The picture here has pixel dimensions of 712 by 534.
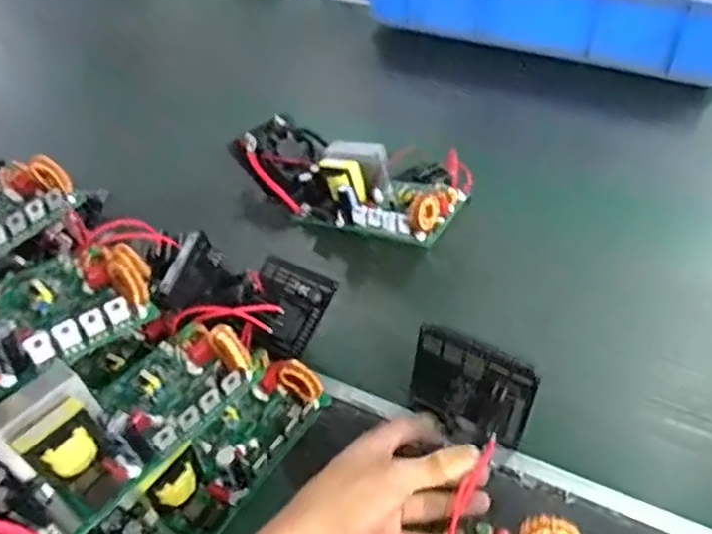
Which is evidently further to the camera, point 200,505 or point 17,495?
point 200,505

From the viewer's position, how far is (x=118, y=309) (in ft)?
1.606

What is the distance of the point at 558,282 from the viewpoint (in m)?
1.668

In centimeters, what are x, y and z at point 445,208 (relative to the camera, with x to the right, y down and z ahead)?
(9.3, -6.0, 65.0)

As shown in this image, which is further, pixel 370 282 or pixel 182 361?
pixel 370 282

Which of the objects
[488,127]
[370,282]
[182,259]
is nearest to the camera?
[182,259]

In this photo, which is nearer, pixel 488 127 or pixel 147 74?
pixel 488 127

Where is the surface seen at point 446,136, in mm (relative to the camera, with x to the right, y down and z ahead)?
(196, -277, 1360)

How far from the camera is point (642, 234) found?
161.1 cm

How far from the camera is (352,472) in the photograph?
385 mm

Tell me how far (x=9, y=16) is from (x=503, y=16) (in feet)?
3.687

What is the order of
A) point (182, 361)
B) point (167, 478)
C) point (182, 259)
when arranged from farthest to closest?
point (182, 259) > point (182, 361) > point (167, 478)

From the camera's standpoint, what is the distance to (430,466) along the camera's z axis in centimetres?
39.4

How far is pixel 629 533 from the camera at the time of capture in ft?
1.441

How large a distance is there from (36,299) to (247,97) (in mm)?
1323

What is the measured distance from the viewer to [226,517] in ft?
1.518

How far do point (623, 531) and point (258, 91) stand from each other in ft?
4.919

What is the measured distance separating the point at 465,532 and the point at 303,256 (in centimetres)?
37.3

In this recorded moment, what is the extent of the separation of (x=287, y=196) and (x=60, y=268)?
0.290 metres

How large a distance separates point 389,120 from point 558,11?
44.5 cm

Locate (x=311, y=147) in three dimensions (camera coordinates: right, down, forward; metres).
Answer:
(-0.053, -0.144, 0.779)

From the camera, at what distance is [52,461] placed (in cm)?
41.7

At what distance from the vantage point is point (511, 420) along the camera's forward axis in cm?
48.1
